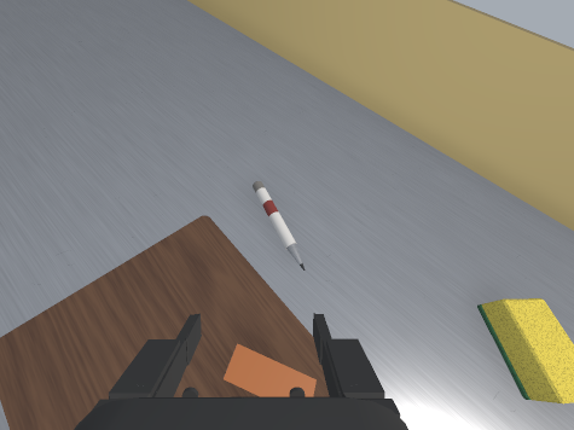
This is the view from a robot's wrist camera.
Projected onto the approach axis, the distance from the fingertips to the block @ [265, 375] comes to 6.5 centimetres.
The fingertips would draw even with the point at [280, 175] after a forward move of 26.9 centimetres.
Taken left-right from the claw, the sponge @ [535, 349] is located 29.6 centimetres right.
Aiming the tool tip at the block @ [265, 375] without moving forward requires 0.2 centimetres right and 9.5 centimetres down.
